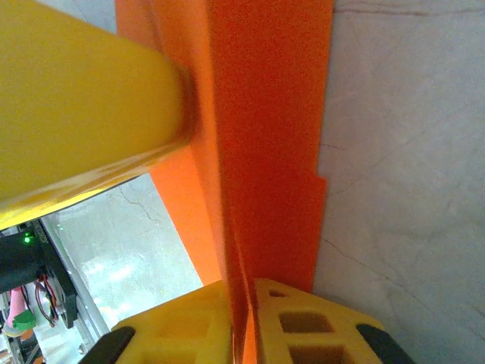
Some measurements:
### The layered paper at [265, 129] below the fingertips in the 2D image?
no

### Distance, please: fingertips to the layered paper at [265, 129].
5.2 cm

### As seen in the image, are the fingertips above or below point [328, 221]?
below

